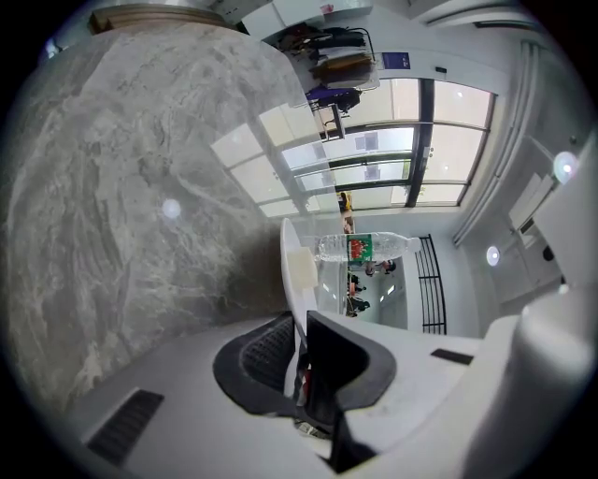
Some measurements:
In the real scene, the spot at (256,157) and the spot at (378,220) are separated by 500 cm, point to point.
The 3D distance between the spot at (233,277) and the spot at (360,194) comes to 462 cm.
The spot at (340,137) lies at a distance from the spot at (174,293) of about 330 cm.
